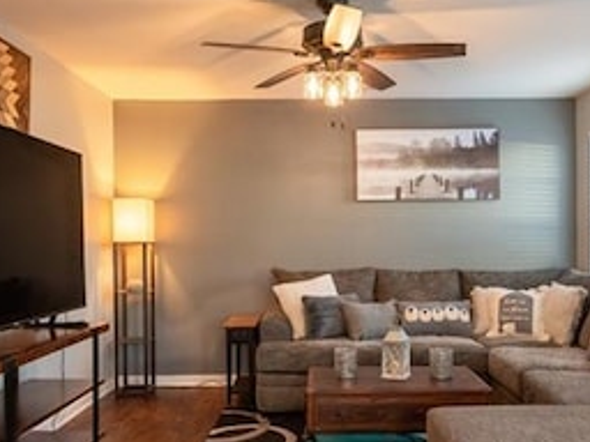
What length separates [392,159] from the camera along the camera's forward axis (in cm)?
500

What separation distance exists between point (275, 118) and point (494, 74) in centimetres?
178

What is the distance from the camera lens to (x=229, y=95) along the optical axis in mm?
4937

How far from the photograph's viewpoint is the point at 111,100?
505cm

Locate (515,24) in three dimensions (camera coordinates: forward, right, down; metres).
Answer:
(3.29, 1.23, -1.09)

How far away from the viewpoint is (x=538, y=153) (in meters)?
5.01

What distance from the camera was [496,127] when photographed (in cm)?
500

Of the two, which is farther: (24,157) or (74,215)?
(74,215)

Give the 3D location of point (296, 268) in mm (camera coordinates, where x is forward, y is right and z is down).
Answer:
(5054, 23, 410)

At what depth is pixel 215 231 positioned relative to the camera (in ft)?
16.6

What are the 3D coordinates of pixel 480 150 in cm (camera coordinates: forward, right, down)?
(499, 158, -59)

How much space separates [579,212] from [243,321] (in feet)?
9.68

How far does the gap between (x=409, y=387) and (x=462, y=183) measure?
8.29 ft

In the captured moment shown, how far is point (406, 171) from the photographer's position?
499 centimetres

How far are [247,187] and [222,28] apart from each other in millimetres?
1868

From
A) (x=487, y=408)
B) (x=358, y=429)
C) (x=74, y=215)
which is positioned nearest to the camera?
(x=487, y=408)

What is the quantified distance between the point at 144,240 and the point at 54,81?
135cm

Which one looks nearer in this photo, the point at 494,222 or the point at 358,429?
the point at 358,429

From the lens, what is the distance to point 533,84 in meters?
4.61

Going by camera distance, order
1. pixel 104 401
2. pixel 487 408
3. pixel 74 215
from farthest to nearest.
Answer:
pixel 104 401, pixel 74 215, pixel 487 408

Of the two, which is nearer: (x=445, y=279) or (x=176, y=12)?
(x=176, y=12)

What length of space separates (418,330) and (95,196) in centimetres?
265

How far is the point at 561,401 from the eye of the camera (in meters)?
2.72
